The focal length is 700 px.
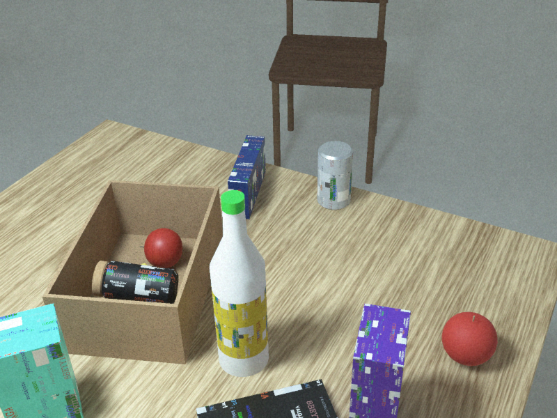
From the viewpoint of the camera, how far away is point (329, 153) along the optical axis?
1297 millimetres

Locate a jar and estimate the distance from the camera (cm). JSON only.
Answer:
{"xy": [134, 282], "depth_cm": 106.4}

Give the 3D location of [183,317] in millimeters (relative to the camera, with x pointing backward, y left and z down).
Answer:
(-1021, 139, 159)

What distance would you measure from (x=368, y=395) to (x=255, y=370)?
0.718ft

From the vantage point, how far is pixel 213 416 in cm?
95.7

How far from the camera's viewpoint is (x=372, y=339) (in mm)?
856

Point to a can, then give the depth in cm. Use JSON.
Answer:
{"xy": [334, 175], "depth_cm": 130.6}

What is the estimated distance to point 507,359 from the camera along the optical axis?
1.05 m

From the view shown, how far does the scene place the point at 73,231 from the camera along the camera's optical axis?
1.32m

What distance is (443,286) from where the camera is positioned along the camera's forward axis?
118.0 cm

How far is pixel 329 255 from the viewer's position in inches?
49.25

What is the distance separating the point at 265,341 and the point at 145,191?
1.257 feet

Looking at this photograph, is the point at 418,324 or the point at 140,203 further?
the point at 140,203

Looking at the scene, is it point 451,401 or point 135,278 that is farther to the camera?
point 135,278

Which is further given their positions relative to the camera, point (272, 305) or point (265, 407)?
point (272, 305)

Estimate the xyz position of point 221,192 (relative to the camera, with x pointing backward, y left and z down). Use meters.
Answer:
(-1.414, 0.117, -0.033)

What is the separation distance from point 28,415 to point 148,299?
238mm

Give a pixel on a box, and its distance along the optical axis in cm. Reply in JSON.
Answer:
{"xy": [379, 362], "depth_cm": 82.9}

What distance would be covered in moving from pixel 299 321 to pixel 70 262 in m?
0.37

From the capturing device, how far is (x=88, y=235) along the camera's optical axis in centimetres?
114.6
